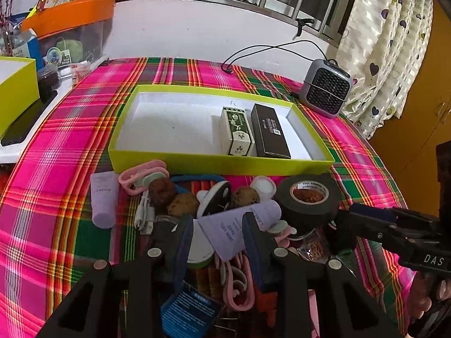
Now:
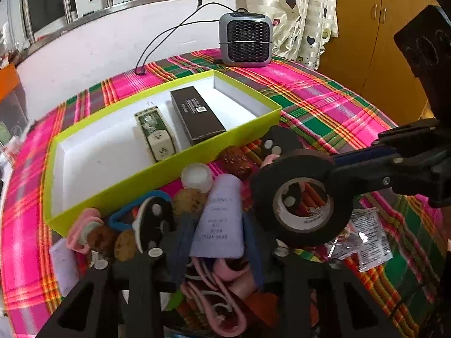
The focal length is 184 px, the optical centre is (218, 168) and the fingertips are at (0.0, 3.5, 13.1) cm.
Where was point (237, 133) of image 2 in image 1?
[299, 165]
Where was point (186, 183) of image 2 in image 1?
[255, 186]
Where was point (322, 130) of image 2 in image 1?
[353, 193]
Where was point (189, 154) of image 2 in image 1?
[256, 162]
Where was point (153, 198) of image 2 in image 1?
[226, 182]
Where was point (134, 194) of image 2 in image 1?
[202, 170]
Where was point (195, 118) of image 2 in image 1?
[271, 136]
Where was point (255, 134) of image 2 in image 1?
[308, 172]
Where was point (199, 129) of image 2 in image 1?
[272, 147]
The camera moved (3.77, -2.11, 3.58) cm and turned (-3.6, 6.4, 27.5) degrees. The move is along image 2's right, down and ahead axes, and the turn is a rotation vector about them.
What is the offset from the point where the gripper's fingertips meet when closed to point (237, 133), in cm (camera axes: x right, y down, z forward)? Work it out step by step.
Same point in image 1: (299, 165)
Lens distortion: too large to triangulate
Depth by eye ~ 18.0 cm
Right of the camera ~ 2.0 cm
Down from the camera ~ -3.5 cm
From the fingertips = (right, down, depth) - fingertips = (2.0, -3.5, 18.0) - (0.0, 3.5, 13.1) = (2.0, -7.0, 4.9) cm
Is that point where the fingertips would close? no
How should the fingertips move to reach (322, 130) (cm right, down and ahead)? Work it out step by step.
Same point in image 1: (353, 193)
Lens distortion: too large to triangulate
Depth by eye ~ 22.4 cm
Right of the camera ~ 14.5 cm
Down from the camera ~ -5.4 cm
From the fingertips = (right, down, depth) - fingertips = (14.5, -5.4, 22.4) - (0.0, 3.5, 13.1) = (14.5, -8.9, 9.3) cm
Is that point where the fingertips would close? no
